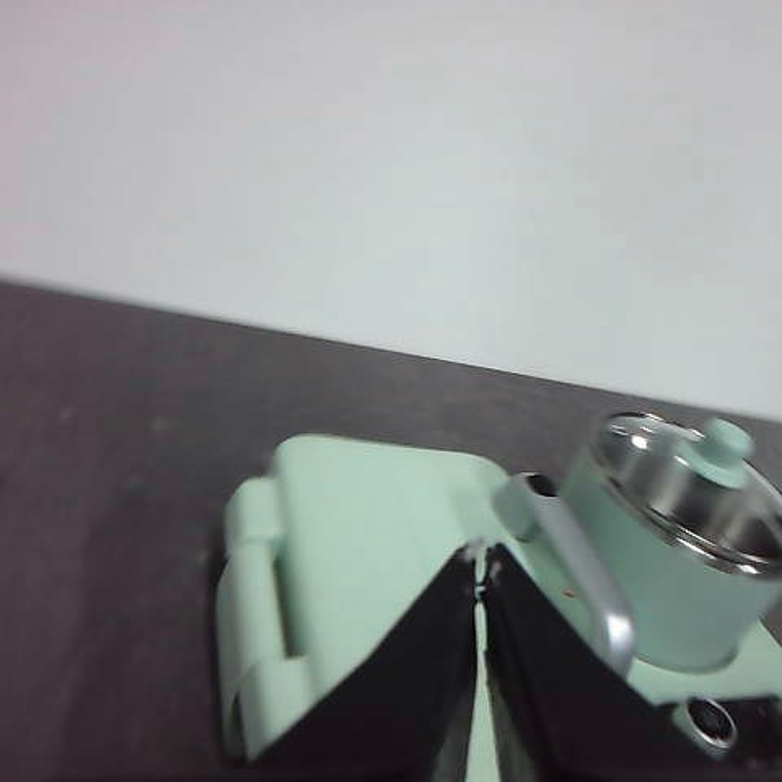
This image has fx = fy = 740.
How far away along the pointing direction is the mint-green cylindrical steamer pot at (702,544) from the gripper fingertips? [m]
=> 0.259 m
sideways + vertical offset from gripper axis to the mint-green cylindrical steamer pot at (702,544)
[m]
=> 0.125 m right, 0.158 m down
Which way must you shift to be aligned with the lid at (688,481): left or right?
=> right
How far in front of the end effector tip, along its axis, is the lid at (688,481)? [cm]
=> 32.4 cm
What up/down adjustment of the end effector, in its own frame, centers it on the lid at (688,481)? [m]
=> 0.151 m down
